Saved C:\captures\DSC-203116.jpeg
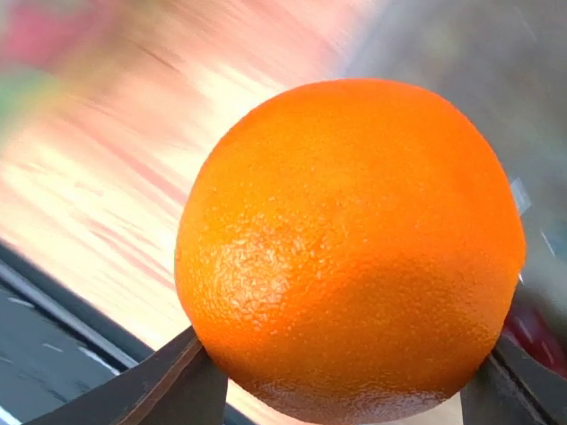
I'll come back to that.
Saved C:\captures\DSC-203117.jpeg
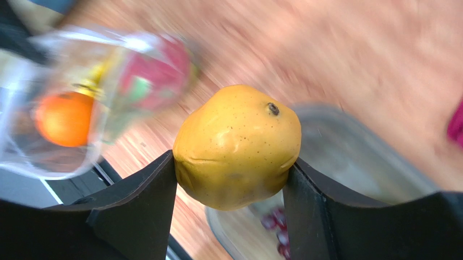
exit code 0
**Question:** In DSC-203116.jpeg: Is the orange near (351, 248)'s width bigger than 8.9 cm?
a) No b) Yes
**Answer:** a) No

